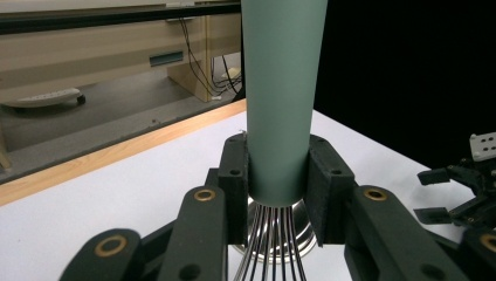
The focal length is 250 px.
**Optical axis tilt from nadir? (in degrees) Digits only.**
54

